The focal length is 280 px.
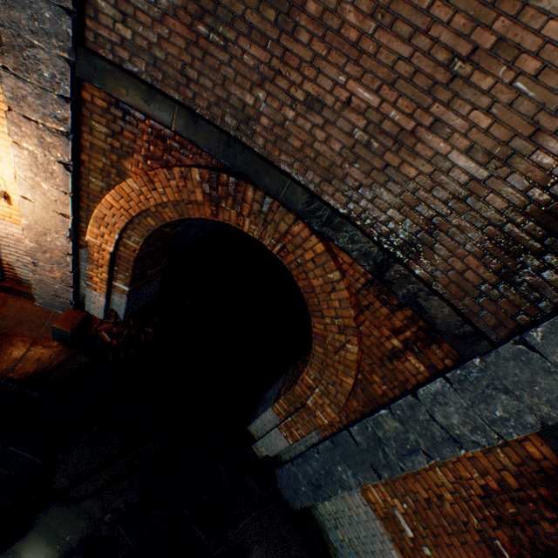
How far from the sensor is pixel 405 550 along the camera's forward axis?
11.4 feet

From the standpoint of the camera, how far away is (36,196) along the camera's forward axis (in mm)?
3705

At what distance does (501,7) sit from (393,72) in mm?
694

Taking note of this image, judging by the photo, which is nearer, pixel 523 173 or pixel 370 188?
pixel 523 173

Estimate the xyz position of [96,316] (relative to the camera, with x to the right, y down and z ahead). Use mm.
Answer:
(-3519, 731, 5375)

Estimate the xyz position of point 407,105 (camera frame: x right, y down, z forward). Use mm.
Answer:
(1053, -1425, 2285)

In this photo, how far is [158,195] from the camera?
351 centimetres

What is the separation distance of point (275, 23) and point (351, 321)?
2.89 m

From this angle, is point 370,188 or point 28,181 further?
point 28,181

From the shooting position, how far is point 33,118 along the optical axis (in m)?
3.07

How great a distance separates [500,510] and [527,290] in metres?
2.18

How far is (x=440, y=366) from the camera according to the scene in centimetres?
284

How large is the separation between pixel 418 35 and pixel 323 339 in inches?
122

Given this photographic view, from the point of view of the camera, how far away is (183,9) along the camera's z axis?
2.49m

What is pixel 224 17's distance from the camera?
2449 millimetres

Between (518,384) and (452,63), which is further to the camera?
(518,384)

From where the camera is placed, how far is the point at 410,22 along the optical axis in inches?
81.4

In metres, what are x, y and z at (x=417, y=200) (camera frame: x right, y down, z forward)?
(1.25, -0.71, 2.52)

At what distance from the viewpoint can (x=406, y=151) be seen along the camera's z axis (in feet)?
7.94

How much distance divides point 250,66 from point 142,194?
197 cm

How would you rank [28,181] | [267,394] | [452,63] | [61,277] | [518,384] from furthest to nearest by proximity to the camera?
1. [267,394]
2. [61,277]
3. [28,181]
4. [518,384]
5. [452,63]

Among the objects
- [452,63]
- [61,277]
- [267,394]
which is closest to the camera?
[452,63]

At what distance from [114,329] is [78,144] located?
346 cm
